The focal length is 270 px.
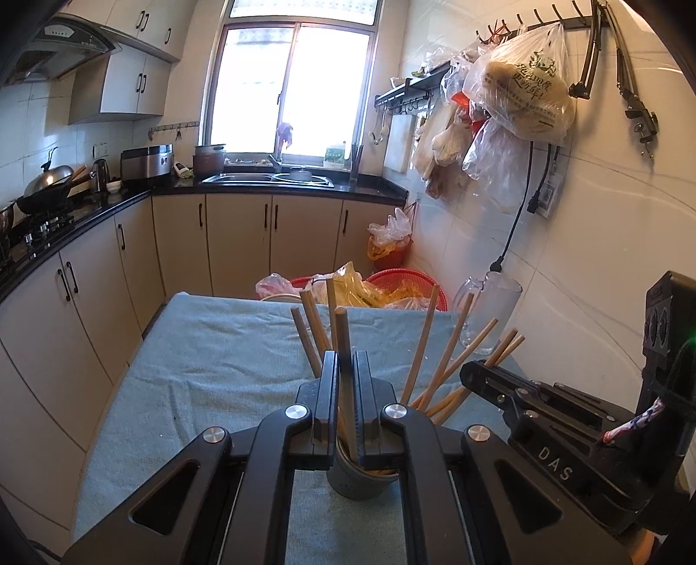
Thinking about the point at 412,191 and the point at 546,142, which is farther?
the point at 412,191

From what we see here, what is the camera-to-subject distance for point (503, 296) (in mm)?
414

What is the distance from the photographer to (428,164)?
895 millimetres

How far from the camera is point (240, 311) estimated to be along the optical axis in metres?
0.473

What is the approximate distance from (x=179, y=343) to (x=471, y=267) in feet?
2.707

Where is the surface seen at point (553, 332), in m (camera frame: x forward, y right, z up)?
(0.464, 0.470, -0.098)

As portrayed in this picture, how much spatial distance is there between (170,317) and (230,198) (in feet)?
3.277

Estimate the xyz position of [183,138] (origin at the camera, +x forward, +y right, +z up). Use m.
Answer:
(1.400, -1.141, 1.057)

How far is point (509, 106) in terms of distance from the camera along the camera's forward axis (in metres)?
0.380

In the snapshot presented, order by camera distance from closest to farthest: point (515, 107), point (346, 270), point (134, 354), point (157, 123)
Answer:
1. point (515, 107)
2. point (346, 270)
3. point (134, 354)
4. point (157, 123)

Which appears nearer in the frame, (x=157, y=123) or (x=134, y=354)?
(x=134, y=354)

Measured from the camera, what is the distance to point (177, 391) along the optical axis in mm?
293

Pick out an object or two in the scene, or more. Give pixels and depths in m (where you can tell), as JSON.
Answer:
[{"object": "glass mug", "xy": [492, 313]}, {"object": "grey cup", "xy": [361, 480], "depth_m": 0.187}]

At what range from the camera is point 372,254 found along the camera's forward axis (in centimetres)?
127.4

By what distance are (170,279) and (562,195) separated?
6.083 ft

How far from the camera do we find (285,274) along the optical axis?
1493 millimetres

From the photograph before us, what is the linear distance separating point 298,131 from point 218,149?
1.906 ft

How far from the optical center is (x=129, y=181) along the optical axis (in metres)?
1.032
